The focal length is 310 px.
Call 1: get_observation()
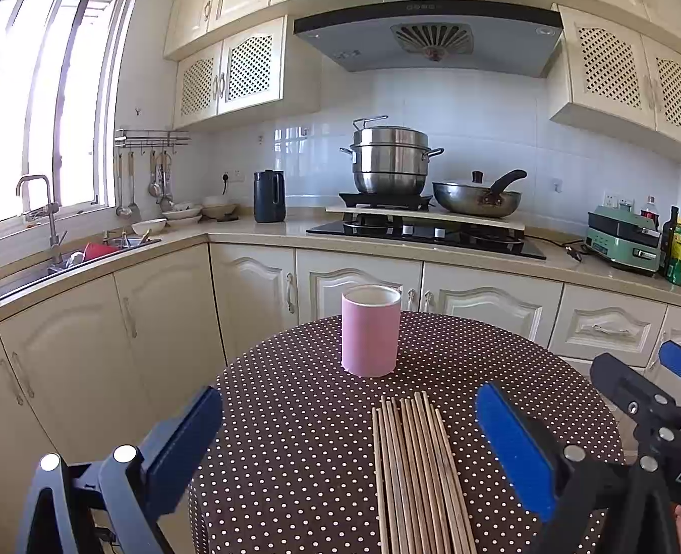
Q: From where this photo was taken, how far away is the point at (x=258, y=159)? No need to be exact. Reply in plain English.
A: Estimated at 1.64 m.
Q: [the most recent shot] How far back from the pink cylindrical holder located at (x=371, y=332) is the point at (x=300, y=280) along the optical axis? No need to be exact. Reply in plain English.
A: The gap is 0.62 m.
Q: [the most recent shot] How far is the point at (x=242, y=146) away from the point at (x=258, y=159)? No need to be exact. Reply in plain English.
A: Straight line: 0.15 m.
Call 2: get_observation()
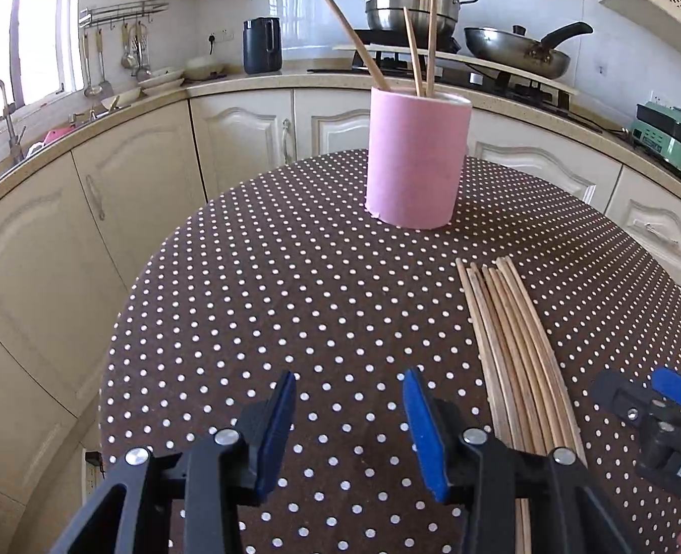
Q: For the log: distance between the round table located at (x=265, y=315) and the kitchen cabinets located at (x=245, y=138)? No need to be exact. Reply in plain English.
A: I'd say 0.84 m.
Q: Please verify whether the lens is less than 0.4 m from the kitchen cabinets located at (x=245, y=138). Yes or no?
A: no
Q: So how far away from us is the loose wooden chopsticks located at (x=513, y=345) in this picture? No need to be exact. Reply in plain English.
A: Approximately 0.16 m.
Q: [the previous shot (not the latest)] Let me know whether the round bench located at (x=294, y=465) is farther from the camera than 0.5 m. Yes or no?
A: no
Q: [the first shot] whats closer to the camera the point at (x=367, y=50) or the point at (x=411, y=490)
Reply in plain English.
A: Closer: the point at (x=411, y=490)
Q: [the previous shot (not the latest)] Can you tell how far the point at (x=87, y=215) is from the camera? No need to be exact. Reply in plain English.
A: Looks like 1.08 m.
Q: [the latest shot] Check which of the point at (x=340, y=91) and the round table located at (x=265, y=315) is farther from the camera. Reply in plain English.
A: My answer is the point at (x=340, y=91).
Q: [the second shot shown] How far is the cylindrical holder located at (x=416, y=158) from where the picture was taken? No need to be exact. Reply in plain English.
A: Somewhere near 0.22 m.
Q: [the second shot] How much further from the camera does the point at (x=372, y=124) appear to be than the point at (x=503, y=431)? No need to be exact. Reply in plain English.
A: 0.11 m more distance.
